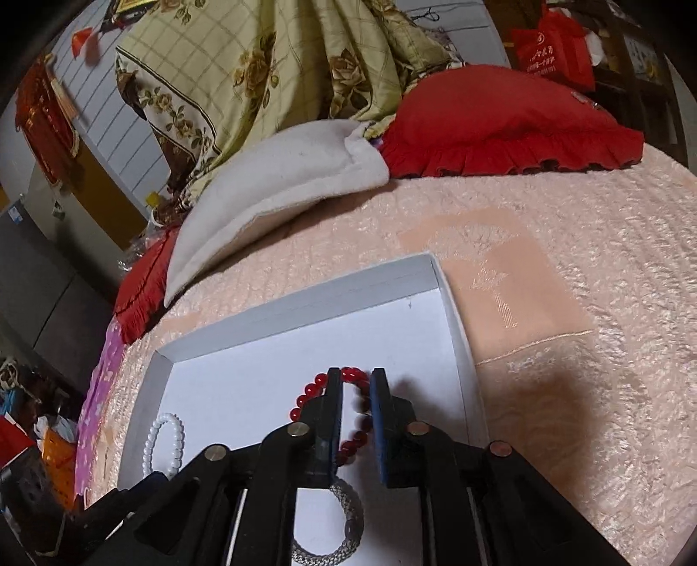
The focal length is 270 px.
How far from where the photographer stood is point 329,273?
24.7cm

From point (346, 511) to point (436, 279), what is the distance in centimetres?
15.1

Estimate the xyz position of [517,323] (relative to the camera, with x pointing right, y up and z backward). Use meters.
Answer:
(0.094, -0.008, -0.131)

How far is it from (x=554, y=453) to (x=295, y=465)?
113 millimetres

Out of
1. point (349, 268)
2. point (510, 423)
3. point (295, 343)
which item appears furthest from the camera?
point (349, 268)

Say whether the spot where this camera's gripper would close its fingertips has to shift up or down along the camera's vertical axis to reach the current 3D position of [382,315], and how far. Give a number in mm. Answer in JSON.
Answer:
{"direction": "up", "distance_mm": 32}

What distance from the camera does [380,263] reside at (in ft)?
0.559

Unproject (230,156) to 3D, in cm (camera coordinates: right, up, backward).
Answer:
(-40.6, 51.5, -72.8)

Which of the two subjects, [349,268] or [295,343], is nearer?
[295,343]

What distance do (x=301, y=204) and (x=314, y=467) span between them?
11.45 inches

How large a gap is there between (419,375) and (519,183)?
214 mm

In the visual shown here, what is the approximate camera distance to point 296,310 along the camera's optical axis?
20.5 cm

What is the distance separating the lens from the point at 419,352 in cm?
15.6

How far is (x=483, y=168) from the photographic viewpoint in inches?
9.20

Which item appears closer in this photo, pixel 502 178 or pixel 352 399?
pixel 352 399

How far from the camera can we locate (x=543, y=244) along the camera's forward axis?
154 millimetres

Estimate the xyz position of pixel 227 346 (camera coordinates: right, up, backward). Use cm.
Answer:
(-12.3, -3.7, -24.6)

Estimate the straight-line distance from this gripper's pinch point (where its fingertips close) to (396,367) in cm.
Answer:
3.9

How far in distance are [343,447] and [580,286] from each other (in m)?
0.175

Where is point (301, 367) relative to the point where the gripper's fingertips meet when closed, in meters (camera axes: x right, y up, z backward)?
(-0.037, -0.006, -0.061)

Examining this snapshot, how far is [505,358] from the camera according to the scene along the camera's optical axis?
0.408 ft

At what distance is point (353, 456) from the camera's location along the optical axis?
0.132 metres

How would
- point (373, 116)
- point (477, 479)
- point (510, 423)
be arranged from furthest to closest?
point (373, 116), point (510, 423), point (477, 479)

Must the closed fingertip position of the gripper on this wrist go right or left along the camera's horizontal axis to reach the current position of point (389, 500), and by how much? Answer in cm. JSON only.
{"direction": "right", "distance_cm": 1.8}

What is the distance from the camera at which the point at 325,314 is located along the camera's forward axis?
0.203 metres

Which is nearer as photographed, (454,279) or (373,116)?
(454,279)

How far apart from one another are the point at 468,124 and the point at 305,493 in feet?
1.228
